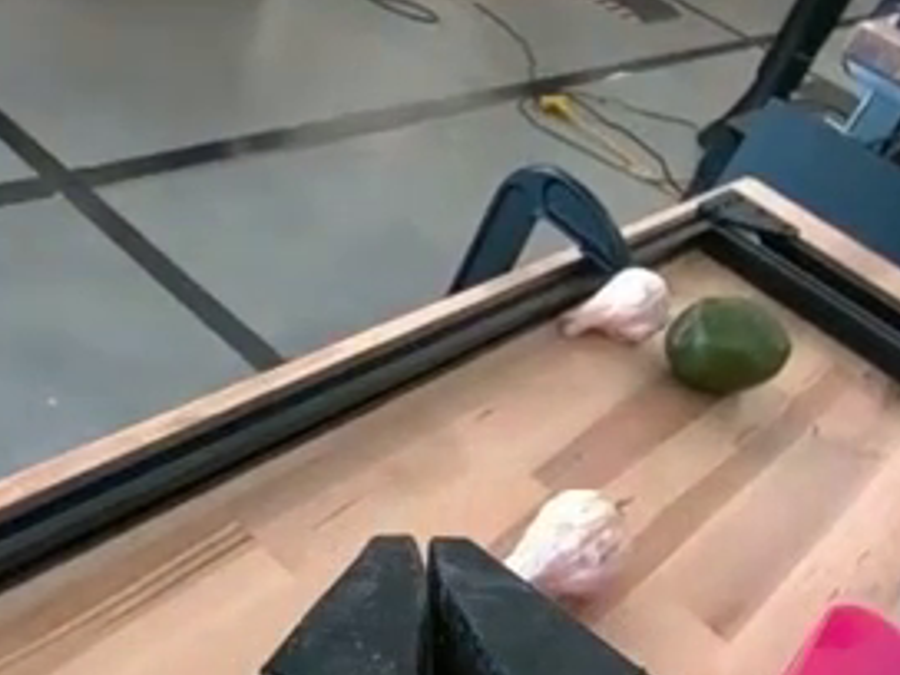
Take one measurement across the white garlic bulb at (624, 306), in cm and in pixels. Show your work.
Physical size ≈ 4.9 cm
Edges: (580, 306), (666, 306)
Size in pixels = 666 - 580 = 86 px
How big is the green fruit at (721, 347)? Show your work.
Physical size ≈ 6.8 cm
Edges: (666, 347), (789, 347)
Size in pixels = 789 - 666 = 123 px
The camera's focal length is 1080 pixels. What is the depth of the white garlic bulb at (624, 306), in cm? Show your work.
Distance from the camera = focal length · physical size / size in pixels = 1080 · 4.9 / 86 = 61.5 cm
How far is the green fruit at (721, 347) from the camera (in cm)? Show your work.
Distance from the camera = focal length · physical size / size in pixels = 1080 · 6.8 / 123 = 59.7 cm
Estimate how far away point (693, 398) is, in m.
0.60
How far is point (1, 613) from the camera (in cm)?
36.1
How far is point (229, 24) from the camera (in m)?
3.16
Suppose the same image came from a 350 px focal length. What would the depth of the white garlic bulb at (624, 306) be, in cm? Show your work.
Distance from the camera = focal length · physical size / size in pixels = 350 · 4.9 / 86 = 19.9 cm
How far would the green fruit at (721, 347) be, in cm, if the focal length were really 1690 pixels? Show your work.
Distance from the camera = focal length · physical size / size in pixels = 1690 · 6.8 / 123 = 93.4 cm
